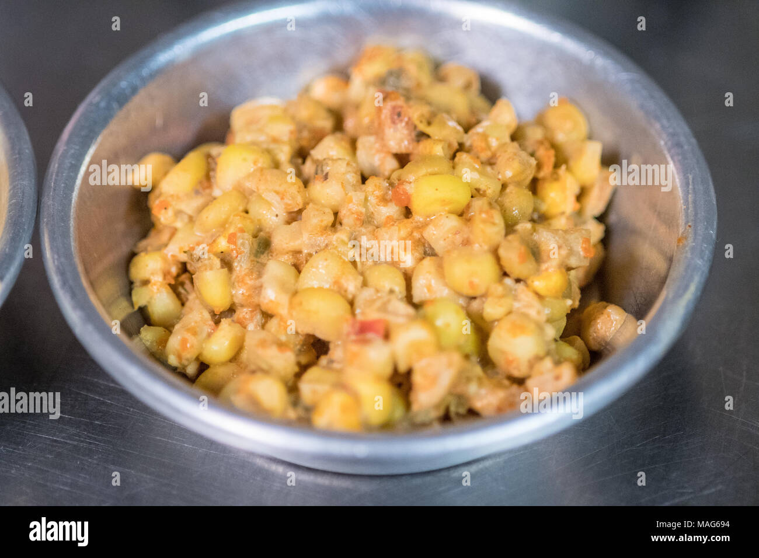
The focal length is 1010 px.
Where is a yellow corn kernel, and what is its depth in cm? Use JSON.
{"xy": [257, 394], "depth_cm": 15.3}
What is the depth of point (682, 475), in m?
0.169
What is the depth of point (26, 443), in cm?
17.1
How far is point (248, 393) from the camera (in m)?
0.153
